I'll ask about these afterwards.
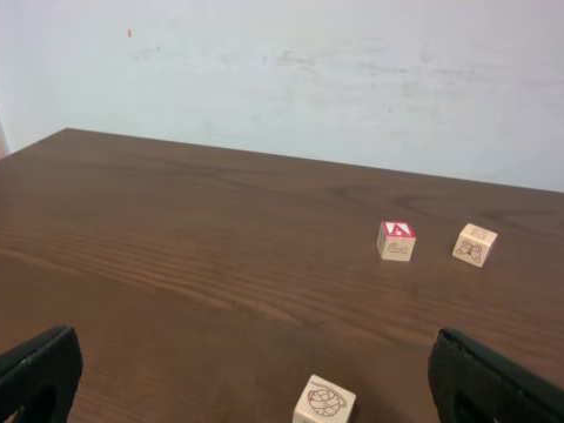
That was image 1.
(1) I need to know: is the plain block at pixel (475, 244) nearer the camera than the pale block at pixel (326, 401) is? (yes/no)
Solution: no
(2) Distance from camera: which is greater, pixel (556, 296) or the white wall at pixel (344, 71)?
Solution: the white wall at pixel (344, 71)
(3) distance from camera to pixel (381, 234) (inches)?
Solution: 16.7 in
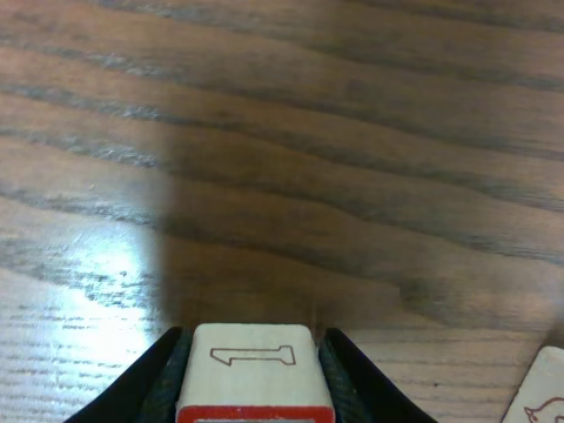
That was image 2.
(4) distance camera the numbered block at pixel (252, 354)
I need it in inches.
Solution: 3.2 in
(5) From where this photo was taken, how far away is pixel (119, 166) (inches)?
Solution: 3.4 in
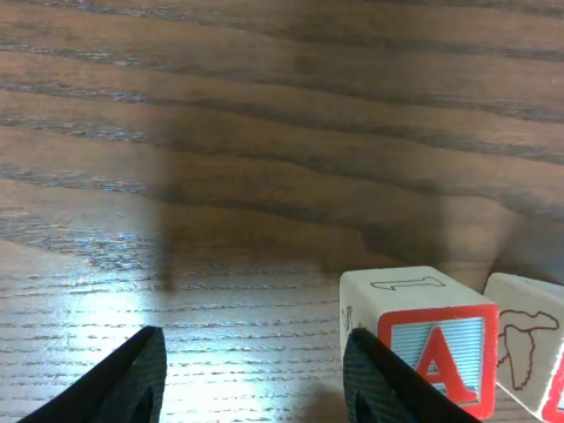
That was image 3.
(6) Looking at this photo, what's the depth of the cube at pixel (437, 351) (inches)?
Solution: 3.6 in
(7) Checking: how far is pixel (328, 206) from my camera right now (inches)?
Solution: 4.5 in
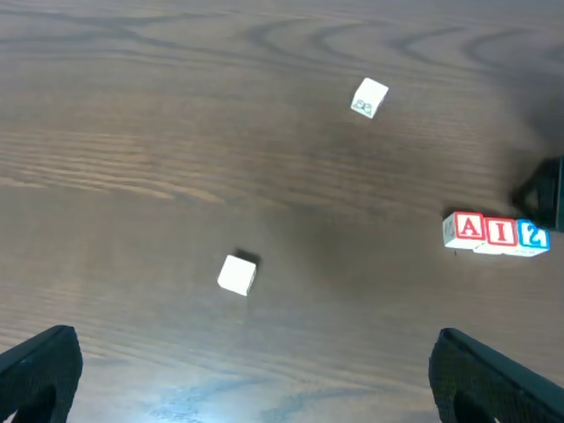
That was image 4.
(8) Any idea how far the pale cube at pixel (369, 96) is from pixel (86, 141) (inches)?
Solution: 13.9 in
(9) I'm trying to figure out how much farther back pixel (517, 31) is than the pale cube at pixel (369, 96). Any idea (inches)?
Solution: 3.1 in
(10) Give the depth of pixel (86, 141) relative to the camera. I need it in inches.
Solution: 18.2 in
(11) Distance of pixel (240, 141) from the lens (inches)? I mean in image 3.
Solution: 4.2 in
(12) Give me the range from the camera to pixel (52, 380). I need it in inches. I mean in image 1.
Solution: 3.1 in
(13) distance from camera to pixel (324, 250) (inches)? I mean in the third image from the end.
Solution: 3.8 in
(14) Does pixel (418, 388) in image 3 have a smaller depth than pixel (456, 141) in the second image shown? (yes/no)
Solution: yes
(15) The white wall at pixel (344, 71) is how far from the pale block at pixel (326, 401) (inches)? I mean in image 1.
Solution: 18.9 in
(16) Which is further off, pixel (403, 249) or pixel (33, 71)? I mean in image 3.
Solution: pixel (403, 249)
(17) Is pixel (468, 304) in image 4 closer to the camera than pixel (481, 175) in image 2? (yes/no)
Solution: no
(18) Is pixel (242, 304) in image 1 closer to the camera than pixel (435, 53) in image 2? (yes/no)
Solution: no
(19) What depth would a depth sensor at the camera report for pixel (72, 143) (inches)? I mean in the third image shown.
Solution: 3.9 in
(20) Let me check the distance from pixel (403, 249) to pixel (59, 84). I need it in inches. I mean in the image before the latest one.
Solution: 4.3 in
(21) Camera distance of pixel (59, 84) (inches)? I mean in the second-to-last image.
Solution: 3.8 in
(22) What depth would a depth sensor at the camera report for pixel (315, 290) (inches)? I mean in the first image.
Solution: 14.4 in
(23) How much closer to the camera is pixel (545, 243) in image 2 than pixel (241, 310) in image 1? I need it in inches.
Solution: 9.3 in
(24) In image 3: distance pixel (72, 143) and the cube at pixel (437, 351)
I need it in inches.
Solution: 4.2 in
